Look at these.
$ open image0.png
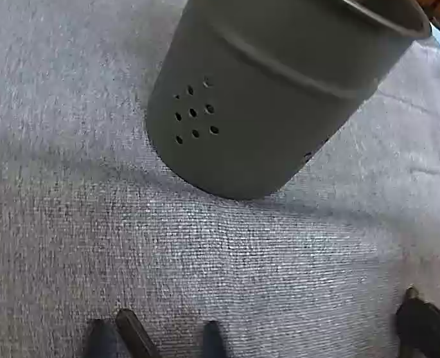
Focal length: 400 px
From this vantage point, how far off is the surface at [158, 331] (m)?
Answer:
0.131
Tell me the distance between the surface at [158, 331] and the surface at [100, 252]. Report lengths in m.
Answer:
0.036
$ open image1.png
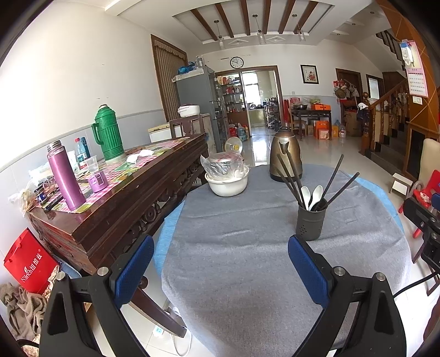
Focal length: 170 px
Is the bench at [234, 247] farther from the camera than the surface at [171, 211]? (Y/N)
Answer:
N
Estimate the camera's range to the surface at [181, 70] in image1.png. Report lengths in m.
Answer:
2.398
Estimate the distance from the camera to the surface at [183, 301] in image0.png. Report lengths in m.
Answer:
0.141
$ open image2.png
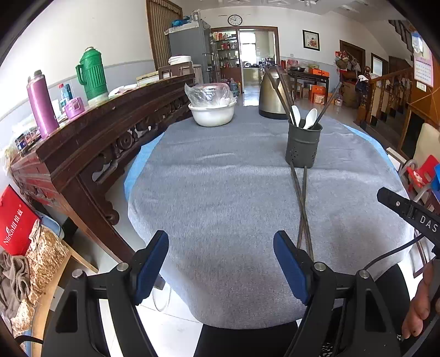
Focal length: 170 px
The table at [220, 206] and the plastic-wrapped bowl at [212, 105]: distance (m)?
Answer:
0.387
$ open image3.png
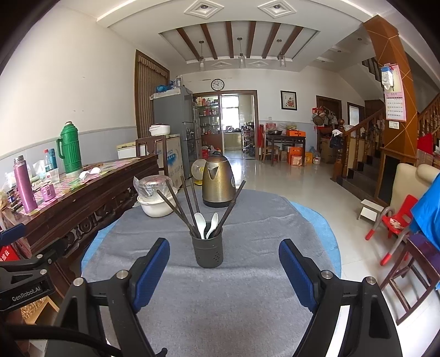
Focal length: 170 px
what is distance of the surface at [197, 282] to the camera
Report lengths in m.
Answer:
0.364
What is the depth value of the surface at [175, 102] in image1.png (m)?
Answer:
2.669
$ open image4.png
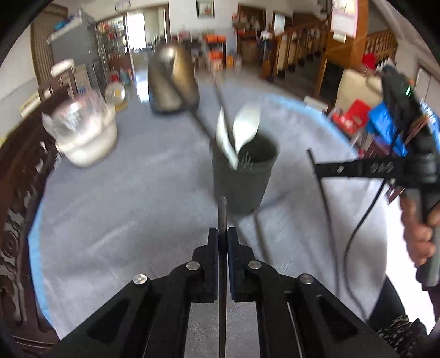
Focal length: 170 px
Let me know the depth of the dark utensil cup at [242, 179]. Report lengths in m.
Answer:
0.187
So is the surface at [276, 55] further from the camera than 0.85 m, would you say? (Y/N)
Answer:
Y
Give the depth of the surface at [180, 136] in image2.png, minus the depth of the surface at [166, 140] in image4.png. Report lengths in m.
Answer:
0.173
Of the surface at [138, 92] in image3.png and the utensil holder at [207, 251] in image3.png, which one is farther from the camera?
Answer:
surface at [138, 92] in image3.png
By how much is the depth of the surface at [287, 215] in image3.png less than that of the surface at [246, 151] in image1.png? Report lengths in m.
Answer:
2.677
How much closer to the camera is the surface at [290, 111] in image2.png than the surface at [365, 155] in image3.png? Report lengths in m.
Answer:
1.984
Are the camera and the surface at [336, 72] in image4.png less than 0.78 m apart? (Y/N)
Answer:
N
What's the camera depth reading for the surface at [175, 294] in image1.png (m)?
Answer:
0.323
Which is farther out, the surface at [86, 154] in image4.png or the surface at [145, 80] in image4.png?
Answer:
surface at [145, 80] in image4.png
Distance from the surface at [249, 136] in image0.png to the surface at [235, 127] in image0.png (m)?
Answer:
0.006
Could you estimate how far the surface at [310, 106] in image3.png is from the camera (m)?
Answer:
3.918
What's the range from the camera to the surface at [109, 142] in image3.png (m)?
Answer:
1.710
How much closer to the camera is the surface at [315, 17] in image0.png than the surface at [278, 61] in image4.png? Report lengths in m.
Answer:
2.112
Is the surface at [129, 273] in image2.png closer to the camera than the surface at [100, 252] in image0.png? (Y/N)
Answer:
Y
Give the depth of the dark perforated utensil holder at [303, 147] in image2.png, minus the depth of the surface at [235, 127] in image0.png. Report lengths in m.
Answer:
0.178
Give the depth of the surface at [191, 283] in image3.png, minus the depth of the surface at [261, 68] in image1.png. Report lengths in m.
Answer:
-3.208
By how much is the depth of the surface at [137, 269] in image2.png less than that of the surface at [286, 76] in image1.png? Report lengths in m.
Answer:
3.453
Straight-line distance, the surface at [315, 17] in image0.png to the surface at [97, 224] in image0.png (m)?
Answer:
0.106
